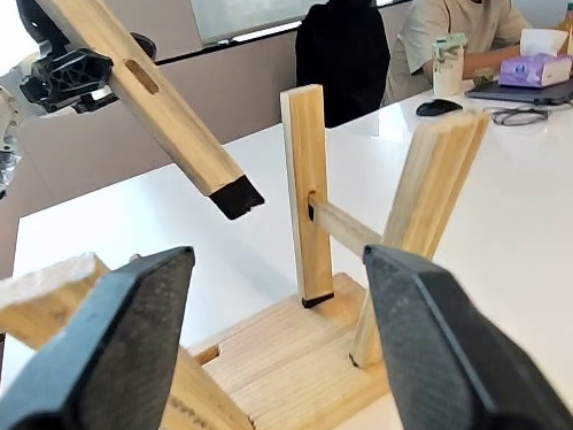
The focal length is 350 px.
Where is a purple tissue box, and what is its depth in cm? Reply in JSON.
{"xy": [533, 71], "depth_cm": 81.3}
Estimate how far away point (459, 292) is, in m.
0.068
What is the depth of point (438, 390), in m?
0.062
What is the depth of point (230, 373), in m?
0.309
